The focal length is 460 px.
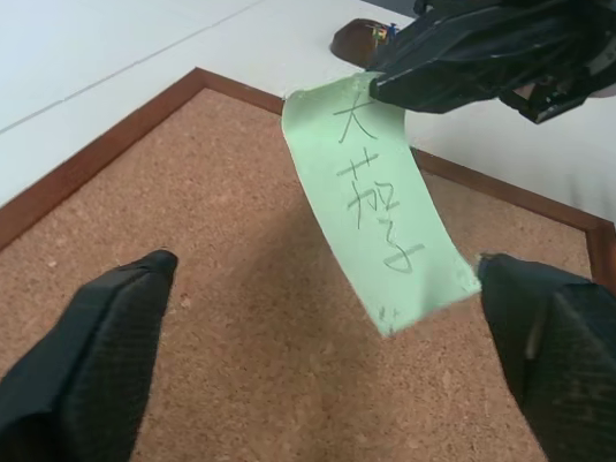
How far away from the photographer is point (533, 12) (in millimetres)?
144

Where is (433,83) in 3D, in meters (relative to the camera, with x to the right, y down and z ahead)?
(0.037, -0.044, 0.137)

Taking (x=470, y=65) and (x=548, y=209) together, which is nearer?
(x=470, y=65)

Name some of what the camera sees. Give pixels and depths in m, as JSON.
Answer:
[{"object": "note", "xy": [374, 198], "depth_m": 0.135}]

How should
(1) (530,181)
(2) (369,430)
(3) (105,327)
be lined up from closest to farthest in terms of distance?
(3) (105,327)
(2) (369,430)
(1) (530,181)

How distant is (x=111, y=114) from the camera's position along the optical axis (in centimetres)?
27.6

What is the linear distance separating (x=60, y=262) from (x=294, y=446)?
11.8 cm

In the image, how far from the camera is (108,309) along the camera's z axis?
0.070 meters

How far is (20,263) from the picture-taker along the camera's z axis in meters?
0.176

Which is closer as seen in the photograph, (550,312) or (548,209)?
(550,312)

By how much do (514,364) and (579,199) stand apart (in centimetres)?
28.0

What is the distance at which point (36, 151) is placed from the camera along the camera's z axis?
0.236 metres

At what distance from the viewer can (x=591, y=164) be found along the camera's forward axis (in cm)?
36.2

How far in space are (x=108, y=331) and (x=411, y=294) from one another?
8.0cm

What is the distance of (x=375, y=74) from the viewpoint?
0.451 feet

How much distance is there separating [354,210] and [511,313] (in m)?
0.058

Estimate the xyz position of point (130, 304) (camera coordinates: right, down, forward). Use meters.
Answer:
(-0.030, 0.013, 0.075)

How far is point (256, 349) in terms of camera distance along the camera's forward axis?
0.173 meters
